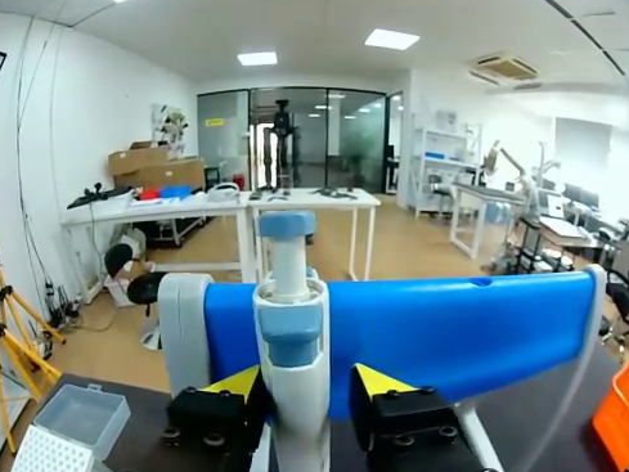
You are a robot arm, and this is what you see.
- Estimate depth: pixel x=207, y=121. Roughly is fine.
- 5.1 meters
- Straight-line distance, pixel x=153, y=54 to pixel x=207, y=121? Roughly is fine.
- 2.4 meters
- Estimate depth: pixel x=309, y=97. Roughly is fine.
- 5.1 meters
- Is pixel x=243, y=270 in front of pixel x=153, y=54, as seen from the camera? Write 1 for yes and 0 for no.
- 1
